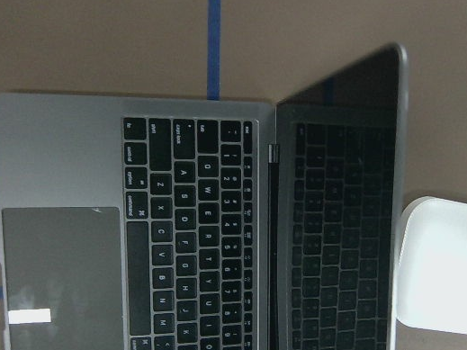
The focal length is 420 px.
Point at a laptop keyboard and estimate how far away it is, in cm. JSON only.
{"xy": [187, 168], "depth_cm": 34.6}
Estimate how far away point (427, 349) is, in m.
0.410
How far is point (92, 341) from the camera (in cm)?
34.6
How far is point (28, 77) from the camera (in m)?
0.326
